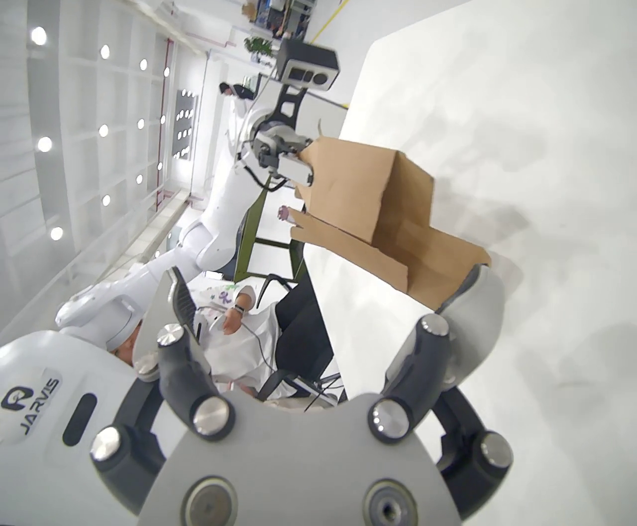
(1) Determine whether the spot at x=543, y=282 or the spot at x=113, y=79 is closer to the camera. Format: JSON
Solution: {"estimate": "spot at x=543, y=282"}
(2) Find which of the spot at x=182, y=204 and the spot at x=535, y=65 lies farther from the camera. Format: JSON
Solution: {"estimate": "spot at x=182, y=204"}
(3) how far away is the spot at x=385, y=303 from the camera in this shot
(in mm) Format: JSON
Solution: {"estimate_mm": 363}
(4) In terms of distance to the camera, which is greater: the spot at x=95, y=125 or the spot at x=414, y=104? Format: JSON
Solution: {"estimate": "spot at x=95, y=125"}
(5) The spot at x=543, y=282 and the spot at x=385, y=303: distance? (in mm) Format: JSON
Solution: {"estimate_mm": 210}
